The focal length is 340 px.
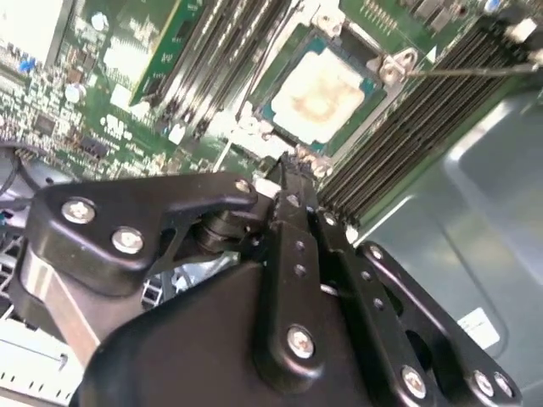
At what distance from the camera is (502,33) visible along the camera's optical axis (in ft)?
0.558

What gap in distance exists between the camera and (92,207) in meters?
0.072

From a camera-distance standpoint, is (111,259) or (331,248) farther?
(331,248)

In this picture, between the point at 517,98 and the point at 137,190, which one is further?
the point at 517,98

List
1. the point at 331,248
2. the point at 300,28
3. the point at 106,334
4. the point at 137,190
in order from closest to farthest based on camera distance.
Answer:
the point at 106,334, the point at 137,190, the point at 331,248, the point at 300,28

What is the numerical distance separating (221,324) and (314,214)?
0.073 m

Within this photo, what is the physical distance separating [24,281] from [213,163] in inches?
6.28

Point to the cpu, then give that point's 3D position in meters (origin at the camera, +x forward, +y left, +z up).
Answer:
[318, 89], at (0.189, -0.027, 0.063)

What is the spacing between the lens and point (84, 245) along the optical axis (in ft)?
0.207

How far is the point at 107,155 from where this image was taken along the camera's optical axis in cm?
22.4

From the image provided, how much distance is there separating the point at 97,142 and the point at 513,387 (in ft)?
0.775

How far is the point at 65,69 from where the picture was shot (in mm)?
193

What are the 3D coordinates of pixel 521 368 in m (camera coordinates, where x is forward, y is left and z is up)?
(0.124, -0.094, -0.062)

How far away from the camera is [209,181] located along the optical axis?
0.107 m

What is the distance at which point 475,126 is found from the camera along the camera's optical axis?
0.208m

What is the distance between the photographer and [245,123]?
205 mm

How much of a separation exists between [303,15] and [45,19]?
134 millimetres

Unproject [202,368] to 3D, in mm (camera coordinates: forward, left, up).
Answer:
(56, 11, -28)
